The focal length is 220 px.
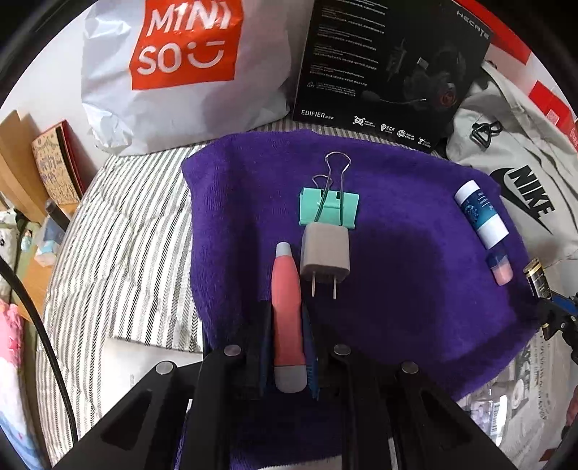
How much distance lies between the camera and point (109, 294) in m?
0.122

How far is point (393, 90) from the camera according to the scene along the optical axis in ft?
0.601

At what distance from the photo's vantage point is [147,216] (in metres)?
0.157

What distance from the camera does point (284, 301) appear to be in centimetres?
11.7

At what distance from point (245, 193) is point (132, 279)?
10.5 cm

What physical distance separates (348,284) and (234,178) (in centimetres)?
10.6

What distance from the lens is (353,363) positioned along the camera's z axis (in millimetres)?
71

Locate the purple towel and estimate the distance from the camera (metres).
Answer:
(397, 275), 0.148 metres

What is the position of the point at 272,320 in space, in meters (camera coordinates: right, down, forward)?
(-0.007, 0.036, 0.113)

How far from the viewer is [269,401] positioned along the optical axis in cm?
10.1

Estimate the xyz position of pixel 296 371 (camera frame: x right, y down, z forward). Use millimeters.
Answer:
(5, 60, 100)

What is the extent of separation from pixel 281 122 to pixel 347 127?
8.3 centimetres

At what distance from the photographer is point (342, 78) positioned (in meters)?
0.182

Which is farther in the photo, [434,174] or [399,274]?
[434,174]

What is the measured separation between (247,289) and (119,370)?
4.14 inches

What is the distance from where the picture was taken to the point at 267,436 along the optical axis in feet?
0.299

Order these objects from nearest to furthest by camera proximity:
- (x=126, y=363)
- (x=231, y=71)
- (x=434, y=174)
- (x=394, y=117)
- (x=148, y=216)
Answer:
(x=126, y=363), (x=231, y=71), (x=148, y=216), (x=434, y=174), (x=394, y=117)

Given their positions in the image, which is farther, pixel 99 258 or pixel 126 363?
pixel 99 258
